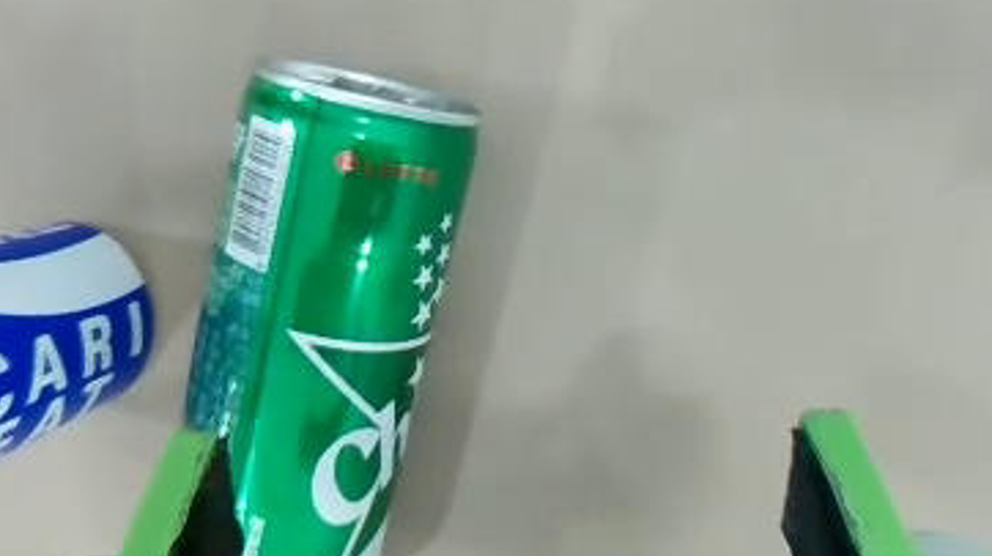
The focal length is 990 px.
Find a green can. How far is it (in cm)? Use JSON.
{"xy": [349, 162], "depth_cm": 18.9}
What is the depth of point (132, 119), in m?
0.253
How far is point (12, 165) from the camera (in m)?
0.263
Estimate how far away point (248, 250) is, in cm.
19.5
